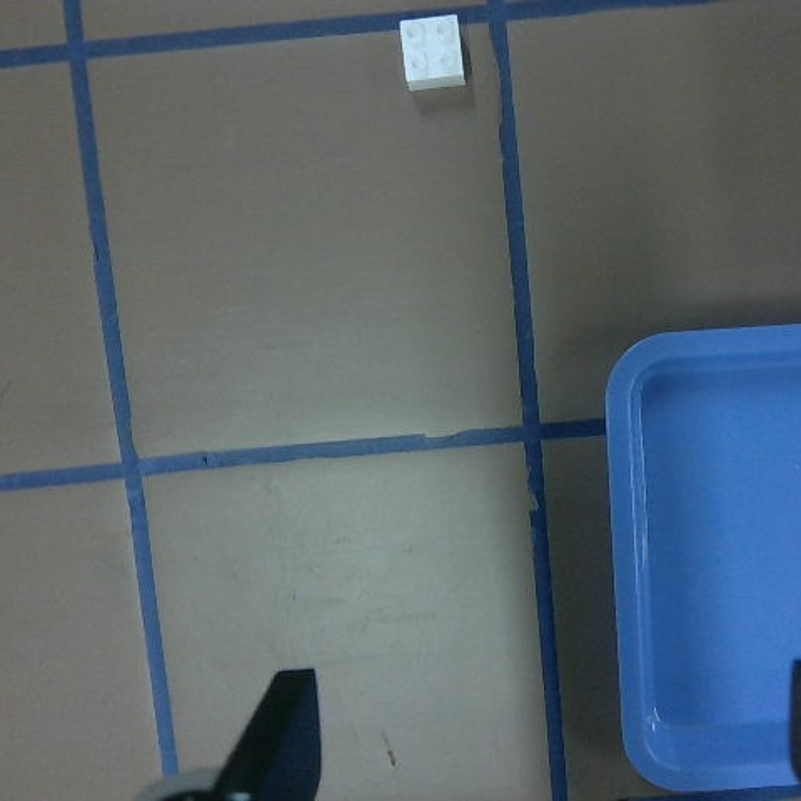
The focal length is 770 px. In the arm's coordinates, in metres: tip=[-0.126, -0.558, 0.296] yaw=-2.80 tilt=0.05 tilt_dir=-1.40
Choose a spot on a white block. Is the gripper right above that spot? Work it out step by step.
White block: pixel (429, 40)
Where the gripper would land: (509, 466)
Offset right in the picture ≈ -0.040 m
Offset up in the picture ≈ 0.237 m
Picture right, in the arm's axes = (cos(yaw), sin(yaw)) = (cos(-2.80), sin(-2.80)) = (-0.942, -0.335)
Picture up, in the arm's axes = (-sin(yaw), cos(yaw)) = (0.335, -0.942)
Move = offset right × picture right + offset up × picture up = -0.040 × (-0.942, -0.335) + 0.237 × (0.335, -0.942) = (0.117, -0.210) m
Goal = tip + move = (-0.126, -0.558) + (0.117, -0.210) = (-0.009, -0.768) m
Length of the move = √(0.117² + (-0.210)²) = 0.240 m
Lined up (within 0.02 m)? 0.240 ≥ 0.02, so no
